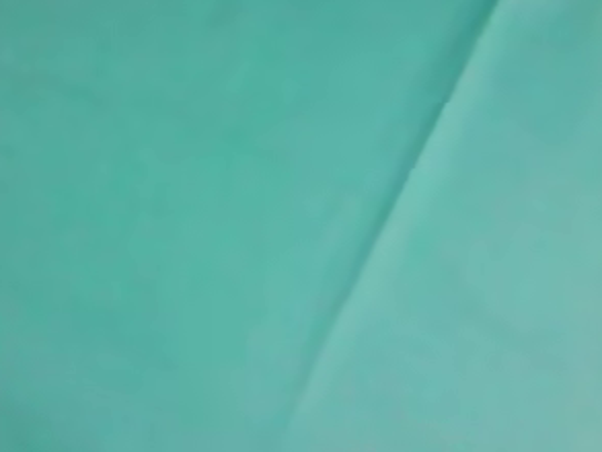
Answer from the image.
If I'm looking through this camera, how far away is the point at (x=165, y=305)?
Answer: approximately 37.9 centimeters
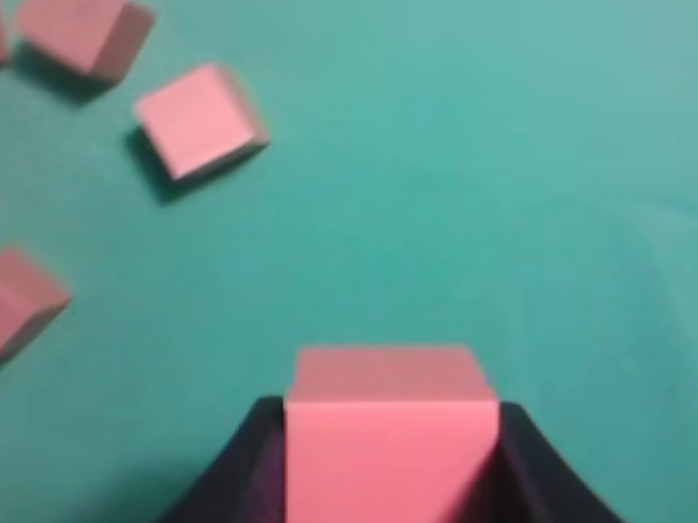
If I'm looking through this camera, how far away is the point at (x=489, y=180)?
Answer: approximately 27.2 centimeters
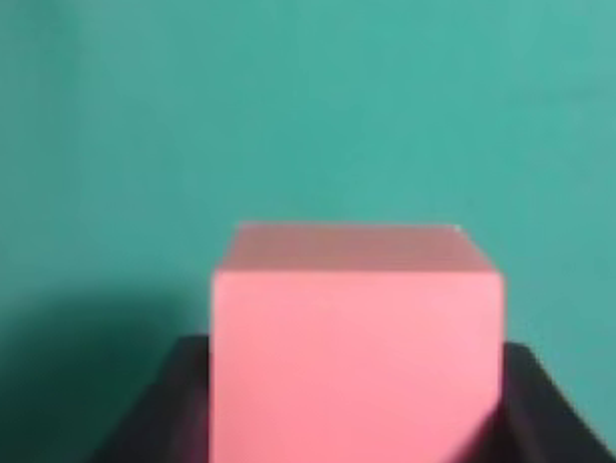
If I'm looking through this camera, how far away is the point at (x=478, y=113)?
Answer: approximately 23.1 centimeters
